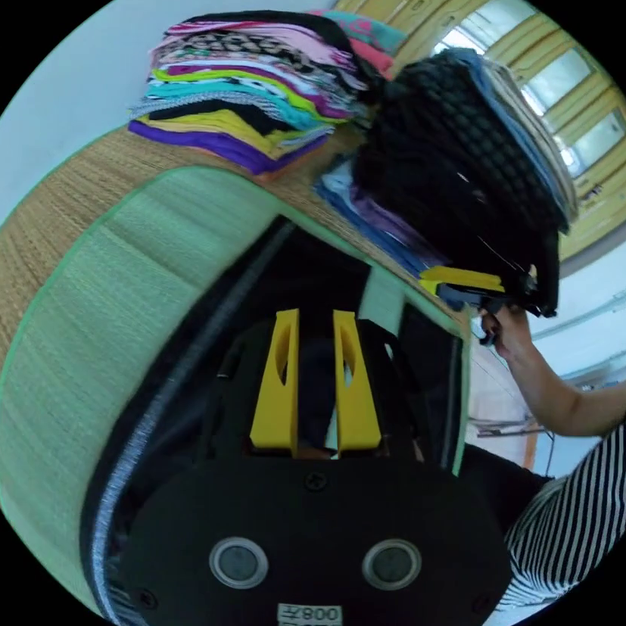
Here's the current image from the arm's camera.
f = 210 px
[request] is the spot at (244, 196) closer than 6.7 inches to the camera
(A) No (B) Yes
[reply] (A)
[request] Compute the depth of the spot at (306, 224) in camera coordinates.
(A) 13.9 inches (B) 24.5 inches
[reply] (A)
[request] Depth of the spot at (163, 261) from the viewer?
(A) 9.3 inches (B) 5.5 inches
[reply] (A)
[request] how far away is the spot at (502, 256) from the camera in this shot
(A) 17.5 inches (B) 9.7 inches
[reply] (B)
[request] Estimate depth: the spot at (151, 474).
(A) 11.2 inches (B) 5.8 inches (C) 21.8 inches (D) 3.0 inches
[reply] (B)
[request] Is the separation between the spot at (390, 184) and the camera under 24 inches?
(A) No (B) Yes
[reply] (B)
